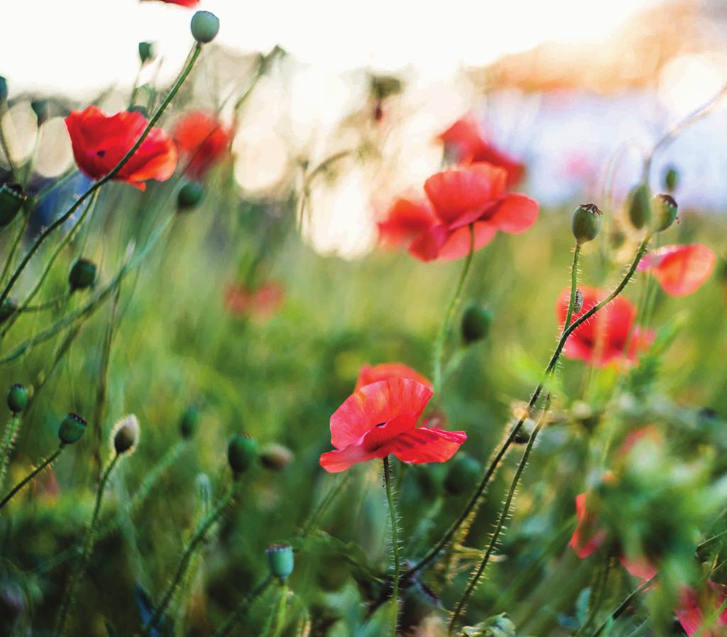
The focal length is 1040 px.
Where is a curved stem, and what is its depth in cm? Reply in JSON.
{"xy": [449, 316], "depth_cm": 51.4}
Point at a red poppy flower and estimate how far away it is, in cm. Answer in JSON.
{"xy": [387, 427], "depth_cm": 41.9}
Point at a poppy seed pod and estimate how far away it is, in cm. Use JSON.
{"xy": [640, 206], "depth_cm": 51.7}
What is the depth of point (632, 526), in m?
0.319
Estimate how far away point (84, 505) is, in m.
0.527
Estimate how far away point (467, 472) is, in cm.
50.5
